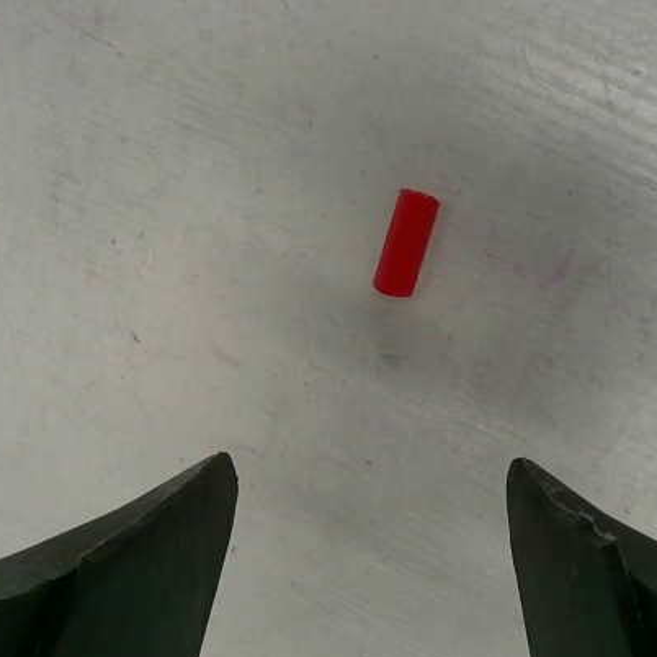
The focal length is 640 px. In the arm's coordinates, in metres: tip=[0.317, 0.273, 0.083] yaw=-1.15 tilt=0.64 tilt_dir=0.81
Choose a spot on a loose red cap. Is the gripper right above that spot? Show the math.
Loose red cap: pixel (406, 242)
Where the gripper would land: (431, 395)
Gap right in the picture ≈ -0.006 m
Gap up in the picture ≈ 0.050 m
Picture right, in the arm's axes = (cos(yaw), sin(yaw)) = (cos(-1.15), sin(-1.15)) = (0.408, -0.913)
Picture up, in the arm's axes = (-sin(yaw), cos(yaw)) = (0.913, 0.408)
Move = gap right * picture right + gap up * picture up = -0.006 * (0.408, -0.913) + 0.050 * (0.913, 0.408) = (0.043, 0.026) m
Target = tip + move = (0.317, 0.273) + (0.043, 0.026) = (0.360, 0.299) m
Distance to move = sqrt(0.043^2 + 0.026^2) = 0.050 m
Lined up (within 0.02 m)? 0.050 >= 0.02, so no
